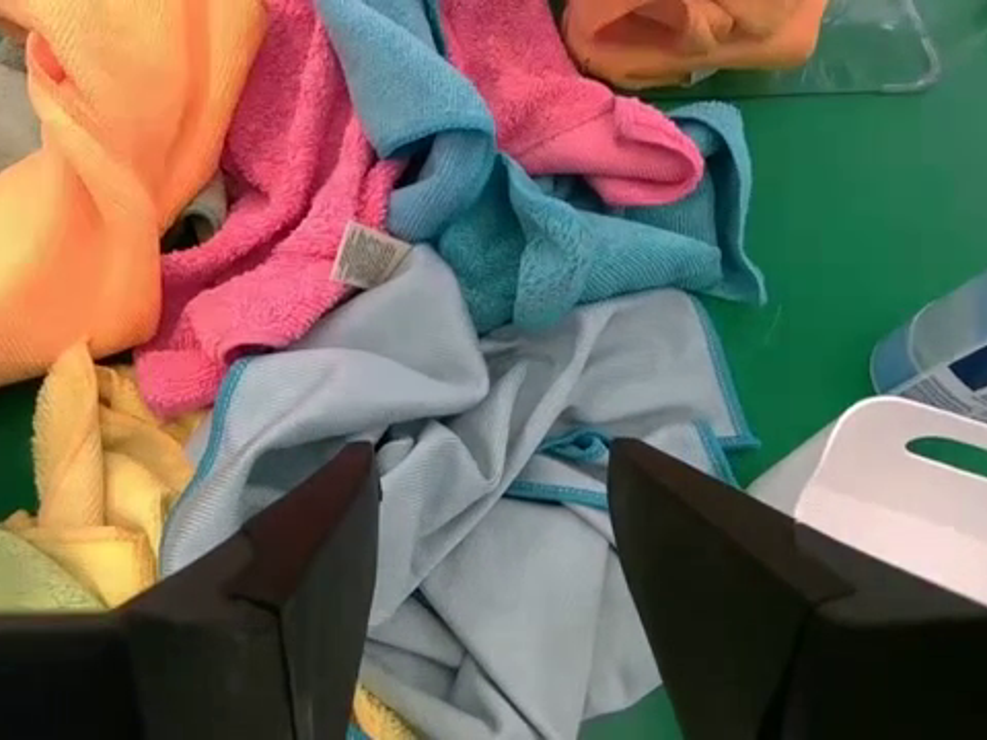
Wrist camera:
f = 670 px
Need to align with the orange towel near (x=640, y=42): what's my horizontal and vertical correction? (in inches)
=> 3.9 in to the right; 3.6 in up.
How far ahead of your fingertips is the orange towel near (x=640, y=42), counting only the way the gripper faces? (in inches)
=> Around 11.2 in.
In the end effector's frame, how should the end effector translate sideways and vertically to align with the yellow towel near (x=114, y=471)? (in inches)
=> 5.1 in to the left; 2.8 in down.
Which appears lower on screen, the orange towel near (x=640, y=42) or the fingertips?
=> The fingertips.
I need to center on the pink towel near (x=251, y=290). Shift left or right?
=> Left.
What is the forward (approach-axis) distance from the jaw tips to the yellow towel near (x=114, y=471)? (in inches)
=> Around 5.0 in.
